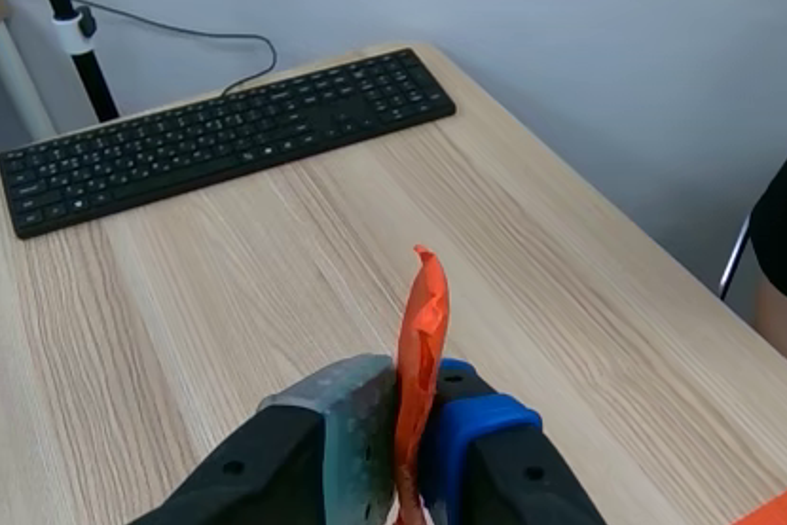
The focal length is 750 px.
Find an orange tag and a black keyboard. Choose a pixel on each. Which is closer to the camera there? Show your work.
Orange tag: pixel (425, 317), depth ~ 11.0 cm
Black keyboard: pixel (63, 182), depth ~ 65.7 cm
Comparison: 11.0 < 65.7
Closer: orange tag
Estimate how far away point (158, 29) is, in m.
0.899
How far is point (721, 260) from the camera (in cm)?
100.3
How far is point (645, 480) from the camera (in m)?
0.485
